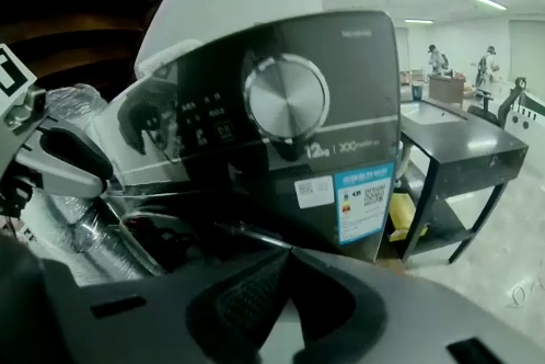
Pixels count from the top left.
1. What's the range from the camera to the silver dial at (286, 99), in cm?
11.6 cm
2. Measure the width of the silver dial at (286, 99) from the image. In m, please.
0.061 m
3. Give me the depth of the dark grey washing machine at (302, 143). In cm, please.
14.7 cm
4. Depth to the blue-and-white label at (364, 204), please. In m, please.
0.183 m
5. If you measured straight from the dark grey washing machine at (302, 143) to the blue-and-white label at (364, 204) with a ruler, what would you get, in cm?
10.7 cm
